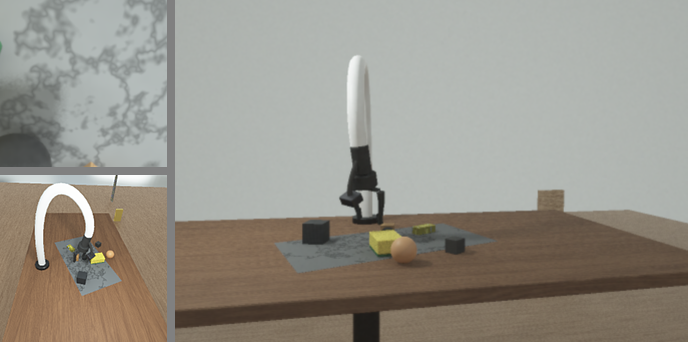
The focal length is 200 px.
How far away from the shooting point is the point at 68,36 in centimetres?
10.5

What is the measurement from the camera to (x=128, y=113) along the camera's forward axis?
119 millimetres

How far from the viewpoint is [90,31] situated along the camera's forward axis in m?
0.104

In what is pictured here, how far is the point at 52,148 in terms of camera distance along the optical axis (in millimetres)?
129

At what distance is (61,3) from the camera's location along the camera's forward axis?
10.1 centimetres

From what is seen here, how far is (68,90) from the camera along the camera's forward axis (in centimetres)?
11.5

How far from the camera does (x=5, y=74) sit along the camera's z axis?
0.113 meters
